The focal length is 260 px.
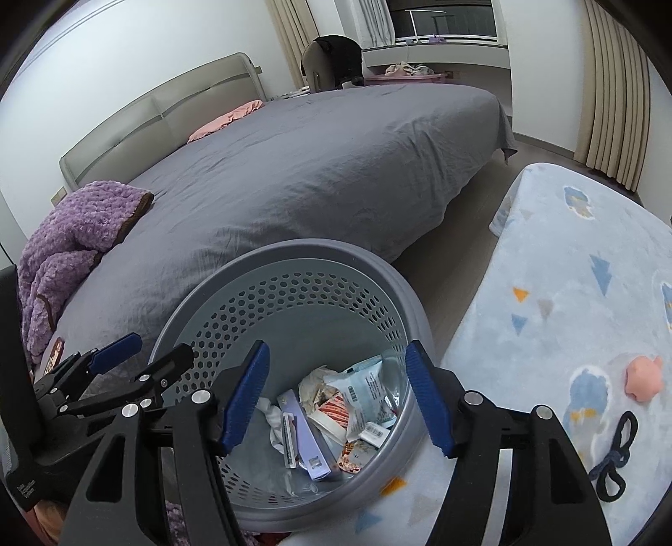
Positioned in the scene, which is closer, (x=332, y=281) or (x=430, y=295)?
(x=332, y=281)

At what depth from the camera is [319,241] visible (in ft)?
0.834

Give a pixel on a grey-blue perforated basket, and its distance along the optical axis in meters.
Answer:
(294, 248), 0.264 meters

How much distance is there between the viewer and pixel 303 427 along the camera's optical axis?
33.6 cm

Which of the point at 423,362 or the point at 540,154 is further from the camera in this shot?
the point at 540,154

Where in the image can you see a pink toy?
[643, 376]

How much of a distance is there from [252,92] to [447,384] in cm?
255.3

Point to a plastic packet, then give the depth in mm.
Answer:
(366, 382), 297 mm

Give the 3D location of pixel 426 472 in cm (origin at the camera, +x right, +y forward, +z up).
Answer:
(5.3, 11.9, -11.2)

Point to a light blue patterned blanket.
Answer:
(567, 294)

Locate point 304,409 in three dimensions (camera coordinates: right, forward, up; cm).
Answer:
(-5.2, 37.0, -19.2)

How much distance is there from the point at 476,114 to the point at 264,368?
0.912m

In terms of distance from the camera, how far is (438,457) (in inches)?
4.85

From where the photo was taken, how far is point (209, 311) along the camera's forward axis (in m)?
0.273

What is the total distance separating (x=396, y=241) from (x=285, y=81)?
105.73 inches

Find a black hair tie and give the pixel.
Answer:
(615, 458)

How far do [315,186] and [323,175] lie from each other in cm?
2.6

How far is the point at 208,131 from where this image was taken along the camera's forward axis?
1495mm

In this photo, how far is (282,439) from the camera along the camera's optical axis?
0.324 m

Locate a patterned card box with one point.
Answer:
(290, 437)

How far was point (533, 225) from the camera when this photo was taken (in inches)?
8.76

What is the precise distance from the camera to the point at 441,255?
839 millimetres

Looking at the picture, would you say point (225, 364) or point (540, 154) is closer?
point (225, 364)
